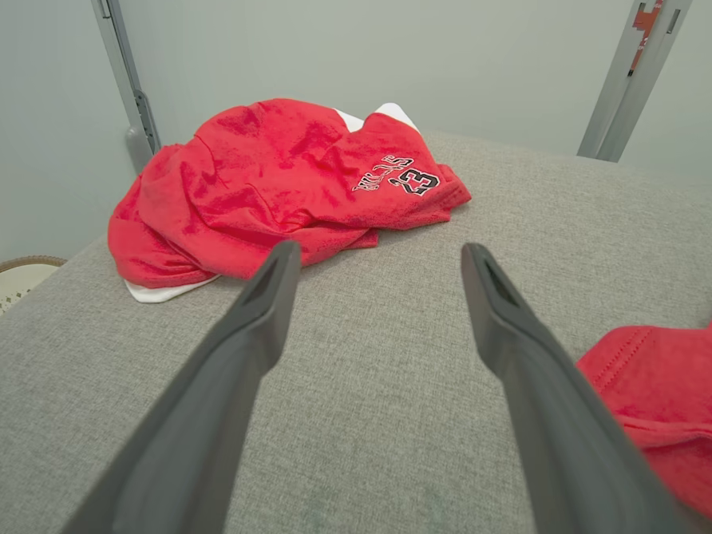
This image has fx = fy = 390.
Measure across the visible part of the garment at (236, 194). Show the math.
Real size ~ 24.2 cm
Opposite edges: (109, 225), (427, 148)
Size in the image = sqrt((427 - 109)**2 + (225 - 148)**2) = 327 px
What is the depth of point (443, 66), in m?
0.685
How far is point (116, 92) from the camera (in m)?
0.644
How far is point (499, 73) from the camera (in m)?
0.668
